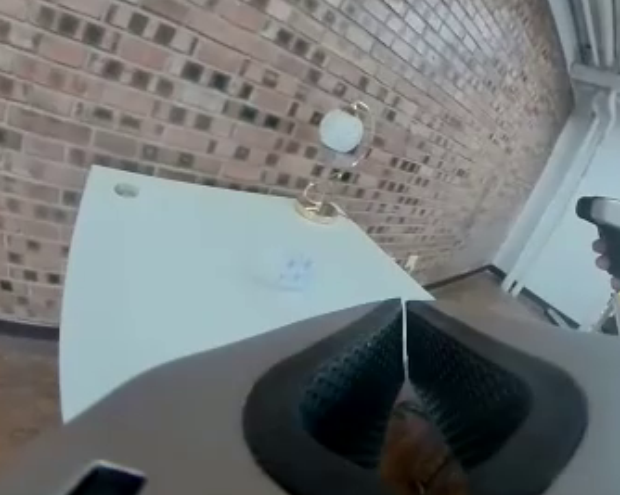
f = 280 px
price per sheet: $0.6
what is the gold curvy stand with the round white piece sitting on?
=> it's sitting on the white tabletop, near the edge by the wall.
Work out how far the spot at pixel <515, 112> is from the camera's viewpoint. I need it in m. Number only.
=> 1.41
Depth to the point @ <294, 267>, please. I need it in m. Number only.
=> 0.60
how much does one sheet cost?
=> one sheet costs $0.6.
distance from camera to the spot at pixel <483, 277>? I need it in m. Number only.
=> 2.94
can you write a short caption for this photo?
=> a gripper's view of a nearly bare white table with a gold ornament against a brick wall.
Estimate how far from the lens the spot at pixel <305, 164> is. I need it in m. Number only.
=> 0.98
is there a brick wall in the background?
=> yes, there is
